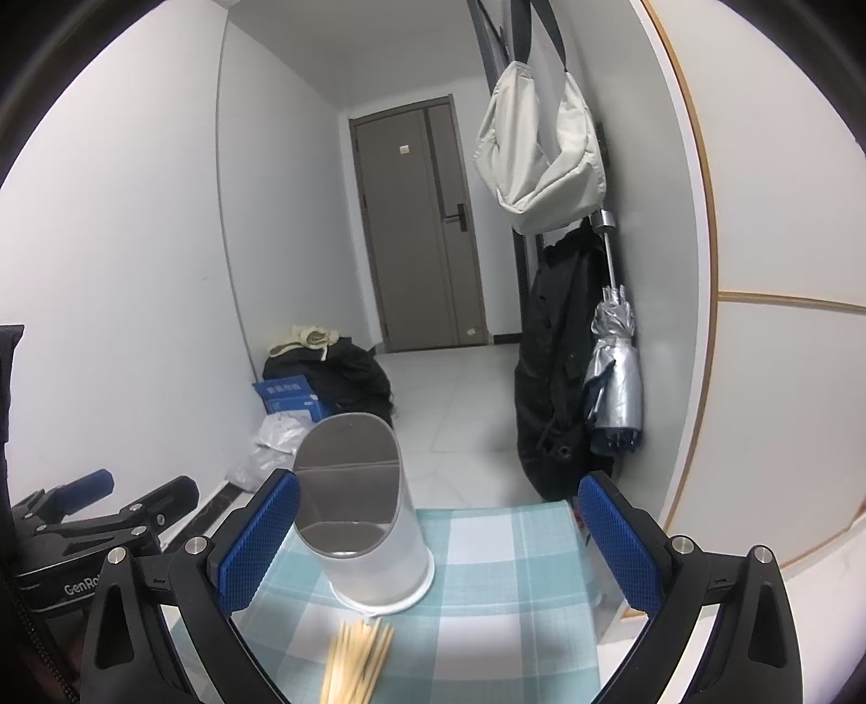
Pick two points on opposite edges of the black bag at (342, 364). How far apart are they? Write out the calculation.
Real size ≈ 28.3 cm
Edges: (324, 403), (352, 344)
Size in the image = √((352 − 324)² + (403 − 344)²) = 65 px
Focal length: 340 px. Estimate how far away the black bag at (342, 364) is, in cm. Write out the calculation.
Depth = focal length × real size ÷ size in the image = 340 × 28.3 ÷ 65 = 148.0 cm
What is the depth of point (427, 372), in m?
2.18
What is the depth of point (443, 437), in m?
1.40
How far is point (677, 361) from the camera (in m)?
0.29
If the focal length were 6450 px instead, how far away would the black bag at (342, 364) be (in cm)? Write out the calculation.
Depth = focal length × real size ÷ size in the image = 6450 × 28.3 ÷ 65 = 2808.2 cm
